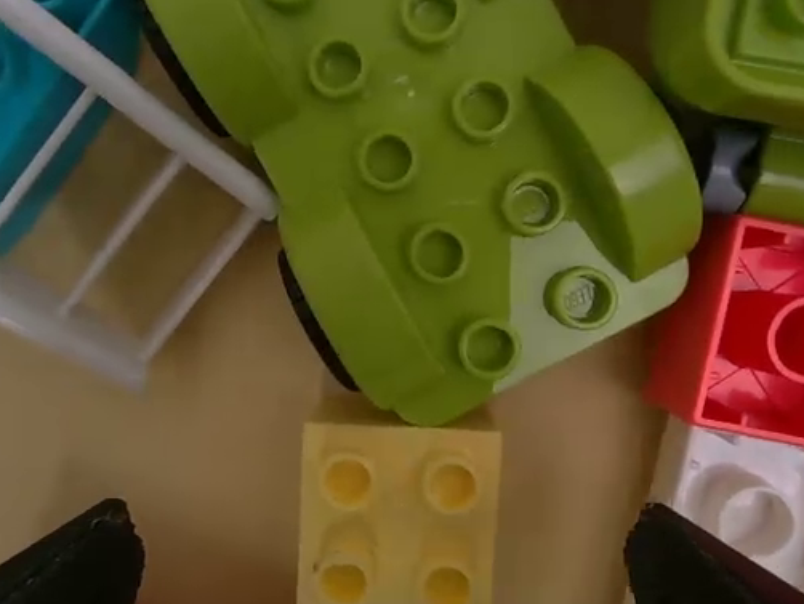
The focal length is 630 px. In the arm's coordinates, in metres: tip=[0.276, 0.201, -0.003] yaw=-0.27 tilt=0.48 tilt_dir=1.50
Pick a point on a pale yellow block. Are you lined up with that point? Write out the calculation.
Pale yellow block: at (397, 540)
Spot straight below the gripper: (385, 520)
Offset right in the picture ≈ 0.002 m
Offset up in the picture ≈ -0.004 m
Picture right, in the arm's axes = (cos(yaw), sin(yaw)) = (cos(-0.27), sin(-0.27)) = (0.964, -0.267)
Picture up, in the arm's axes = (-sin(yaw), cos(yaw)) = (0.267, 0.964)
Move = offset right × picture right + offset up × picture up = 0.002 × (0.964, -0.267) + (-0.004) × (0.267, 0.964) = (0.001, -0.004) m
Goal = tip + move = (0.276, 0.201) + (0.001, -0.004) = (0.277, 0.197) m
Distance to move = √(0.001² + (-0.004)²) = 0.004 m
Lined up (within 0.02 m)? 0.004 < 0.02, so yes
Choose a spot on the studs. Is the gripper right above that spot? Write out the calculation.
Studs: at (449, 484)
Spot straight below the gripper: (385, 520)
Offset right in the picture ≈ 0.010 m
Offset up in the picture ≈ 0.006 m
Picture right, in the arm's axes = (cos(yaw), sin(yaw)) = (cos(-0.27), sin(-0.27)) = (0.964, -0.267)
Picture up, in the arm's axes = (-sin(yaw), cos(yaw)) = (0.267, 0.964)
Move = offset right × picture right + offset up × picture up = 0.010 × (0.964, -0.267) + 0.006 × (0.267, 0.964) = (0.011, 0.003) m
Goal = tip + move = (0.276, 0.201) + (0.011, 0.003) = (0.287, 0.204) m
Distance to move = √(0.011² + 0.003²) = 0.011 m
Lined up (within 0.02 m)? 0.011 < 0.02, so yes
